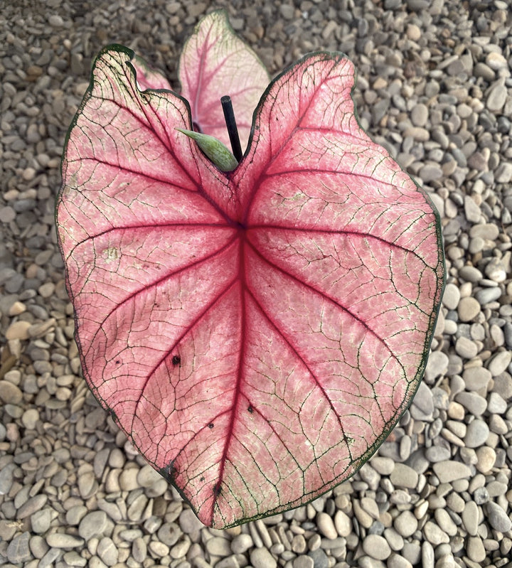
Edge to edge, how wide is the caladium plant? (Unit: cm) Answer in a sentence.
From the image, the width of the caladium plant is estimated at 19 cm.

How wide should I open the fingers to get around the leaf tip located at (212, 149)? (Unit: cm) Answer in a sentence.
Edge to edge, the leaf tip located at (212, 149) spans 1 cm.

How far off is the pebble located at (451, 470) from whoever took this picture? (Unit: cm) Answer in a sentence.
The distance between the lens and the pebble located at (451, 470) is 54 cm.

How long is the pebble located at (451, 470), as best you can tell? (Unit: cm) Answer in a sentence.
The real-world length of the pebble located at (451, 470) comes to approximately 3 cm.

